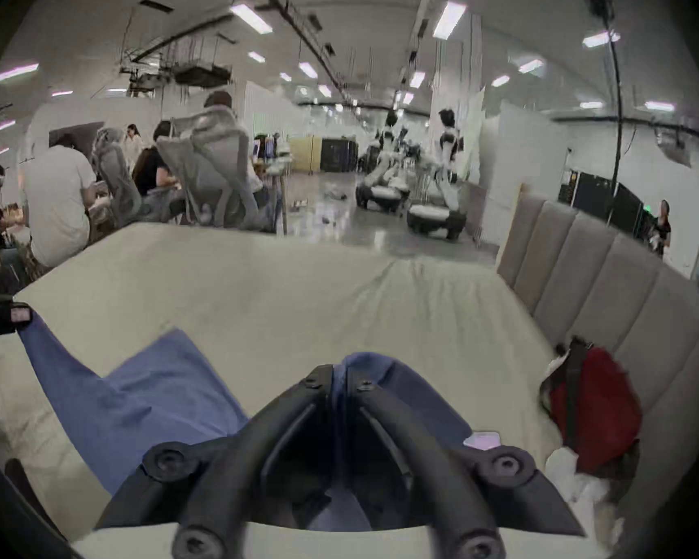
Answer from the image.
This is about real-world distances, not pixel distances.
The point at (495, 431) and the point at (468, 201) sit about 329 cm from each other.
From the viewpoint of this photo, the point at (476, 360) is 45 cm away.
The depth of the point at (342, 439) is 9 cm.
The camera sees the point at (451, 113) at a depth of 200 cm.
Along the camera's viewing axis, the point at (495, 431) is 30 cm out.
